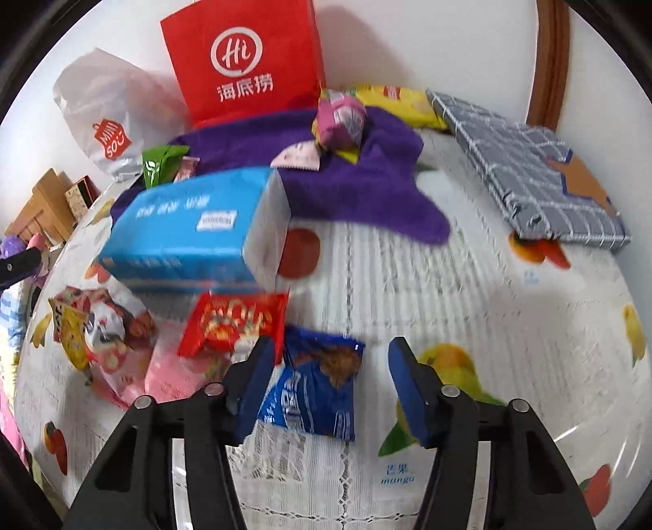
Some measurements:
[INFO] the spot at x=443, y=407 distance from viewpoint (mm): 68
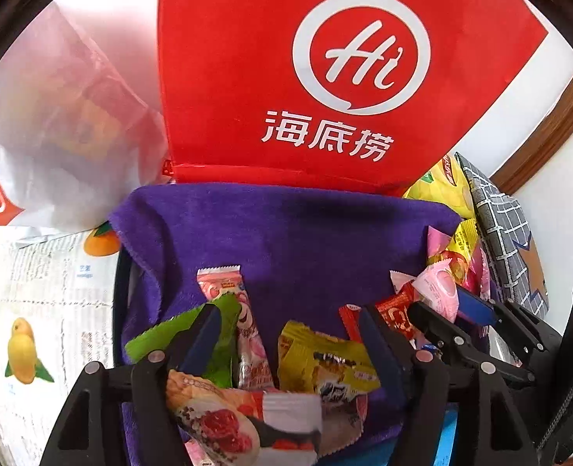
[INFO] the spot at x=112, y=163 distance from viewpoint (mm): 138
